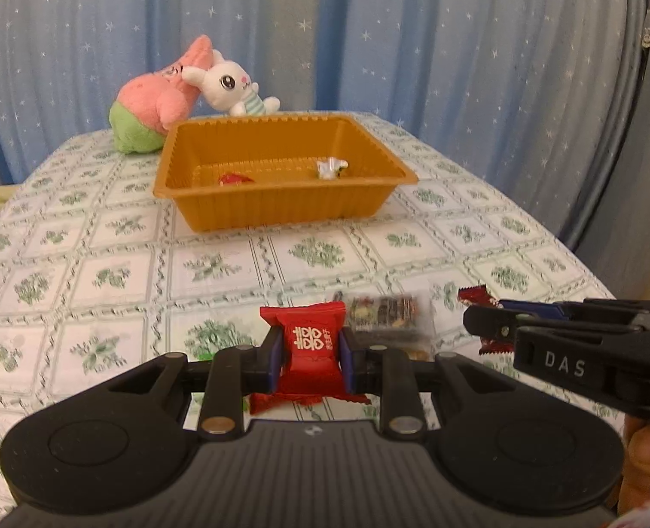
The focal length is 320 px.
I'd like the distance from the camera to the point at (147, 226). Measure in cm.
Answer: 31.6 centimeters
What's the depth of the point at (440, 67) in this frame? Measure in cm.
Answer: 75.6 centimeters
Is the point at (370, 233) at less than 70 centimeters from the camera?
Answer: Yes
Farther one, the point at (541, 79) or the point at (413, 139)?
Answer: The point at (541, 79)
